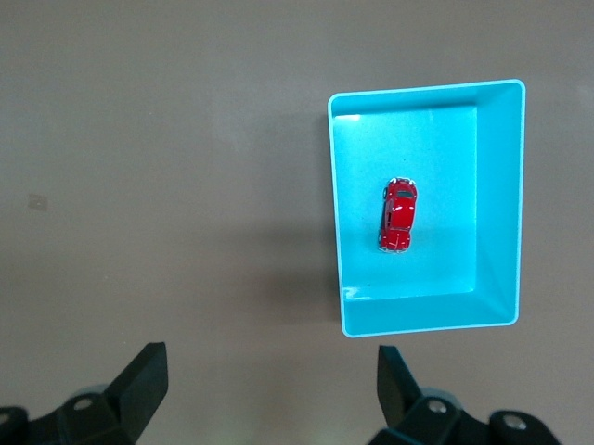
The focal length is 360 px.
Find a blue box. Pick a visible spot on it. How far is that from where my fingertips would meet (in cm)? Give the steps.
Where the fingertips would meet: pixel (275, 354), depth: about 16.4 cm
Blue box: pixel (452, 138), depth: about 53.8 cm
Forward = object depth - fingertip depth = 53.8 - 16.4 = 37.4 cm
Right of the fingertips: about 24.1 cm
Down from the fingertips: about -18.8 cm
Straight-line distance = sqrt(forward^2 + right^2 + down^2) = sqrt(37.4^2 + 24.1^2 + (-18.8)^2) = 48.3 cm
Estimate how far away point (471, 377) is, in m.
0.605
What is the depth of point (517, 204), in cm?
46.5
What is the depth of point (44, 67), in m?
0.519
